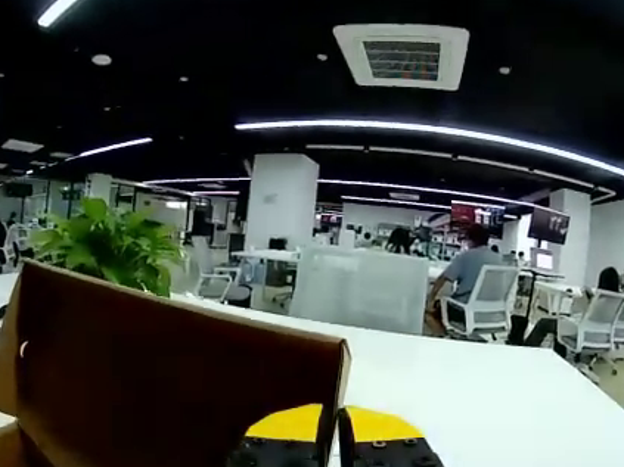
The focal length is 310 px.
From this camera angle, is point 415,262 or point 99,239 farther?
point 415,262

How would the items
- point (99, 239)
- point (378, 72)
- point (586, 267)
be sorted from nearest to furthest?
1. point (99, 239)
2. point (378, 72)
3. point (586, 267)

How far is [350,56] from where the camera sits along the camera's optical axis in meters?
2.274

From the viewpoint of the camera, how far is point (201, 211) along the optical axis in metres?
5.118

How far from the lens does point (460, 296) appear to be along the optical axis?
7.259 ft

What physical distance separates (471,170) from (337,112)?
2.677 m

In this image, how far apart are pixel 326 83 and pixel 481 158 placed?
2.801 meters

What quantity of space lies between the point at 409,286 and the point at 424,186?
4.256m

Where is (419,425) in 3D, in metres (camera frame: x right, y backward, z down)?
(0.174, -0.408, 0.305)

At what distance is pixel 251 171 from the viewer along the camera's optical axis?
504.7 centimetres

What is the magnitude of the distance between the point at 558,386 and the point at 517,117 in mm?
3220

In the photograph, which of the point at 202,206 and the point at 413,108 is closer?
the point at 413,108

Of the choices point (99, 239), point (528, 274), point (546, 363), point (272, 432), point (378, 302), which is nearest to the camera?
point (272, 432)

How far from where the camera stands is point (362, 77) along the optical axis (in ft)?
8.529

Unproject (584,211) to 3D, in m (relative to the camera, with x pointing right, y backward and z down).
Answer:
(4.674, -3.816, -0.544)

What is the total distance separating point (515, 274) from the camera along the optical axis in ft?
7.114

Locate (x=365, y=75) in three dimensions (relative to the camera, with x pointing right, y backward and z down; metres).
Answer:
(0.470, -2.560, -1.457)

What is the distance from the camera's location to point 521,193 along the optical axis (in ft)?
15.251

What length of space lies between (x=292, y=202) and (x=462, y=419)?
4.513 metres

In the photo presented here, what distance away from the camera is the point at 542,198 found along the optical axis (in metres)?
4.559

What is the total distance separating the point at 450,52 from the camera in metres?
1.895

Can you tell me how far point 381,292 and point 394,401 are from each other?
536mm
